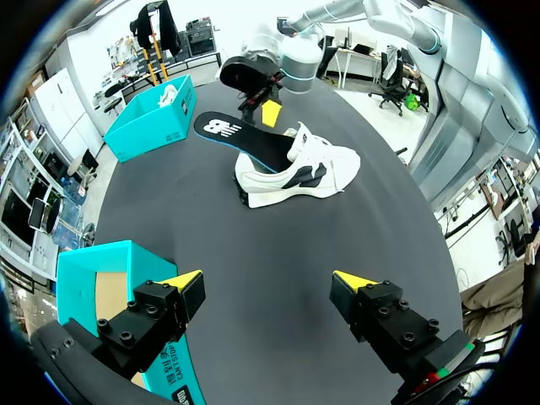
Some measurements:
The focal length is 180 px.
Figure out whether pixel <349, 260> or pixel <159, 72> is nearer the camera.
Pixel <349, 260>, it seems.
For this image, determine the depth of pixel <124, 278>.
278 millimetres, roughly.
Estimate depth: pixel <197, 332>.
I'd estimate 242 millimetres.
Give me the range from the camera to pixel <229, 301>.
Roughly 275 millimetres from the viewpoint.
